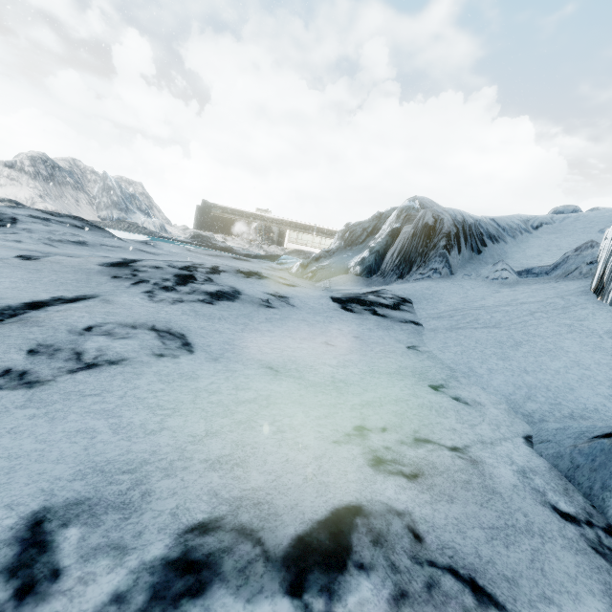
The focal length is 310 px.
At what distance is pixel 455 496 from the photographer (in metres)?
1.38

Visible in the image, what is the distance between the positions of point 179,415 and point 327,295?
16.0 ft

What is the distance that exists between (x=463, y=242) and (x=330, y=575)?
31.6 ft

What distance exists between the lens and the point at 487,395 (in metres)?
2.73

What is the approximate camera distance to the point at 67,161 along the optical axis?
32594 mm

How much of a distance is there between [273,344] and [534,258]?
891cm

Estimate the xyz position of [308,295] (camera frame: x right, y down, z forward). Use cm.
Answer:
(5, -20, 607)

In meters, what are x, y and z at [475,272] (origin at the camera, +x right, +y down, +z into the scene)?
(4.56, -0.91, 8.23)

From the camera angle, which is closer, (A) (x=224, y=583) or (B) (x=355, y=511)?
(A) (x=224, y=583)

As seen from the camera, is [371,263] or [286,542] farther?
[371,263]

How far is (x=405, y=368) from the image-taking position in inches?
125

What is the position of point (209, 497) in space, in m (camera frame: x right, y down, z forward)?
(-0.36, 0.73, 1.16)

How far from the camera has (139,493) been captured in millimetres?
1131

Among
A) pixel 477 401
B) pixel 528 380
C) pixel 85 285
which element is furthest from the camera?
pixel 85 285

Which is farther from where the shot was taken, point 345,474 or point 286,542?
point 345,474

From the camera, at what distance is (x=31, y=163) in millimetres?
25969

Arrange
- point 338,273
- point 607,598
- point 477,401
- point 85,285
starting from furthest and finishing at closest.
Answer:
point 338,273 > point 85,285 > point 477,401 > point 607,598

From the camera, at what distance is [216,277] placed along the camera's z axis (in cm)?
530

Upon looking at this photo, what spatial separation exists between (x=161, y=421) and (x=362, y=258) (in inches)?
423

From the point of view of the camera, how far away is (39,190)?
83.8 feet

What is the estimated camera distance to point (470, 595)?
967 mm

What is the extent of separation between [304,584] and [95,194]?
135ft

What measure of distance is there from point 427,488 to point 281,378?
128 cm
